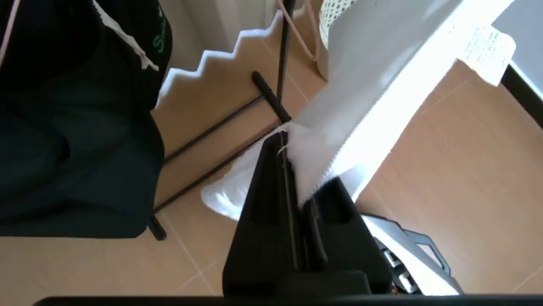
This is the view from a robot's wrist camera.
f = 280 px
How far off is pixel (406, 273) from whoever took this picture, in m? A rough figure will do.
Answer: ~1.03 m
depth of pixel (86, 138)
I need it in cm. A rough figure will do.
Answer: ~39 cm
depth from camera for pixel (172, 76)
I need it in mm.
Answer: ~1358 mm
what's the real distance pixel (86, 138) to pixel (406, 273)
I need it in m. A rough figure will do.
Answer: ~1.10 m
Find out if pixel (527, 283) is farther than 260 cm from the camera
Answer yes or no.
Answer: No
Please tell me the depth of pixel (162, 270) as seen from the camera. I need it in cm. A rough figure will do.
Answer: ~123 cm
